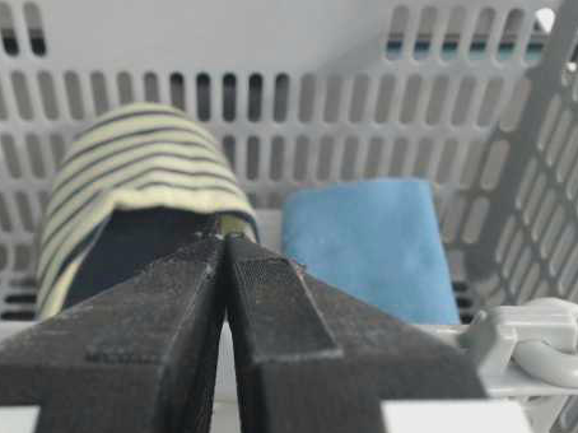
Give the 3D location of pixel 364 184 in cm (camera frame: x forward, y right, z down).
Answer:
(45.7, 4.2, -1.8)

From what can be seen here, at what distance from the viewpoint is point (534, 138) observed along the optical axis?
1.734 ft

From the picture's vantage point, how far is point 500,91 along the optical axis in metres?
0.532

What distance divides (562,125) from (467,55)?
0.234ft

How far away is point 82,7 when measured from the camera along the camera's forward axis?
0.469m

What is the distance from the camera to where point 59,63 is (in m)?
0.491

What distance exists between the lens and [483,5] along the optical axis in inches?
19.07

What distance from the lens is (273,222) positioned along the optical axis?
49.8 centimetres

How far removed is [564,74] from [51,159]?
33.0cm

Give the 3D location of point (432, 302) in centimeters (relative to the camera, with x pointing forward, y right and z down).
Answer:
(40.1, 7.0, 4.2)

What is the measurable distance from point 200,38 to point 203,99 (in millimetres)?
51

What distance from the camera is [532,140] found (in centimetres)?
52.9

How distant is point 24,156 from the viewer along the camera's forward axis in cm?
53.7

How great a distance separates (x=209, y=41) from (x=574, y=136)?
8.69 inches

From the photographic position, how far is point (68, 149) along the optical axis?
533 mm

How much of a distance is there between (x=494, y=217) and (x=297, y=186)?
0.142m

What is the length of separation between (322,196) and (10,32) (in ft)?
0.727

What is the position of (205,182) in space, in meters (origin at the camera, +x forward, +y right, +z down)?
(0.422, -0.044, -0.018)
